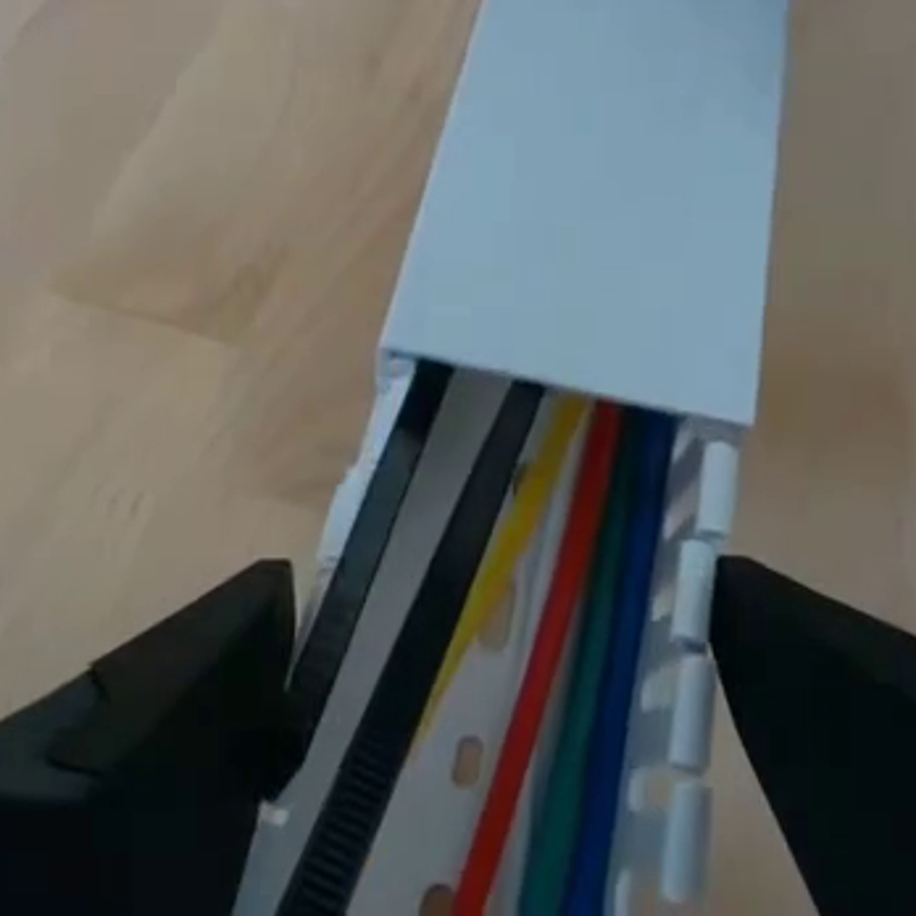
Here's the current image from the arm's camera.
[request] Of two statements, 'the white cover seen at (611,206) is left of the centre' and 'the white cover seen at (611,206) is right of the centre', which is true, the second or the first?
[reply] the second
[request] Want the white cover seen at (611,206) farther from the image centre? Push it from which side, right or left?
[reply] left
